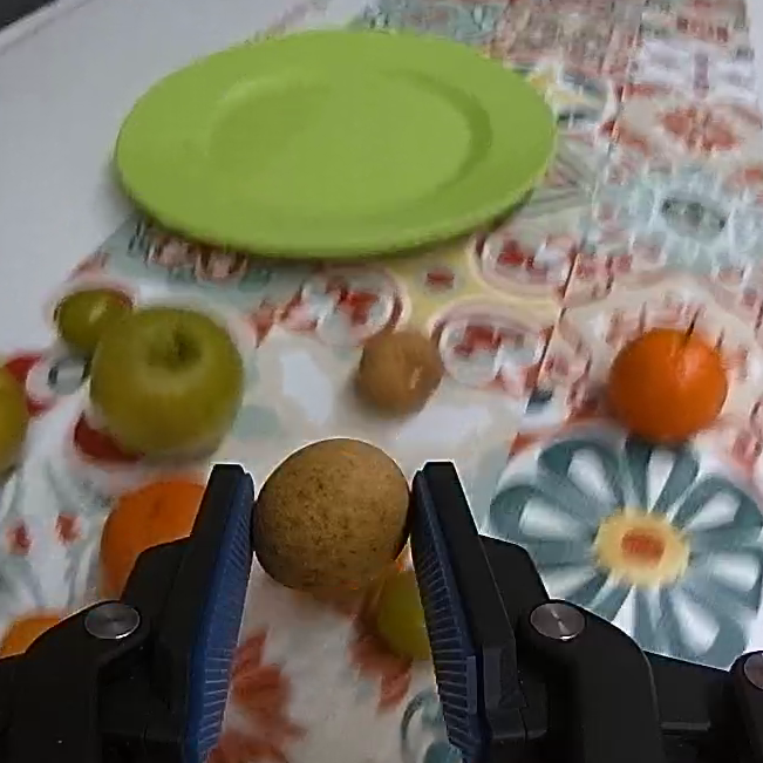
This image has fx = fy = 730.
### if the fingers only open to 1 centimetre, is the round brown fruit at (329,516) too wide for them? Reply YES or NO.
YES

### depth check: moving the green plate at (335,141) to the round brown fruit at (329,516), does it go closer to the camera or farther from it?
closer

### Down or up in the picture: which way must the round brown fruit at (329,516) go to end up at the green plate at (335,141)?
up

